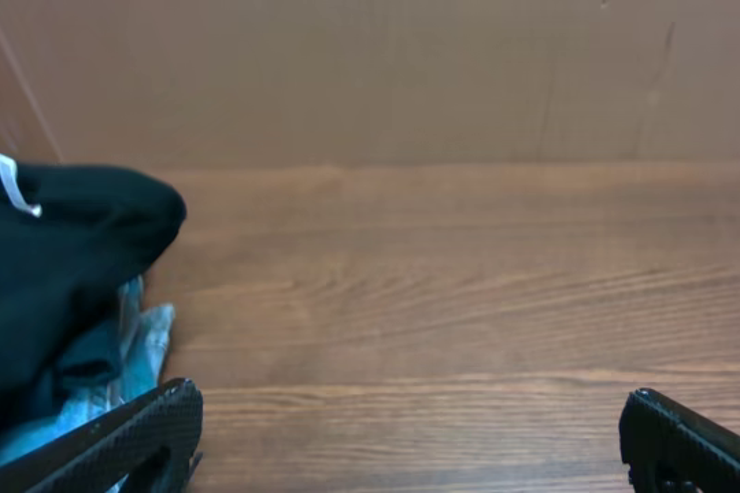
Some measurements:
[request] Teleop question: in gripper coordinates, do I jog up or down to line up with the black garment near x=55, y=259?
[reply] down
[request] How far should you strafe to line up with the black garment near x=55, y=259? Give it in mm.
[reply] left: 198 millimeters
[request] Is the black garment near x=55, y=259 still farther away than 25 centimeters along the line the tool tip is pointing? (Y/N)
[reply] N
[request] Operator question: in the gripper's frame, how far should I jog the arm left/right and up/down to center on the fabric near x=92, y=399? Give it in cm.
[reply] left: 17.8 centimeters; down: 11.0 centimeters
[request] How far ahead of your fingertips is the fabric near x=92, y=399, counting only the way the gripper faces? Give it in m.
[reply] approx. 0.111 meters
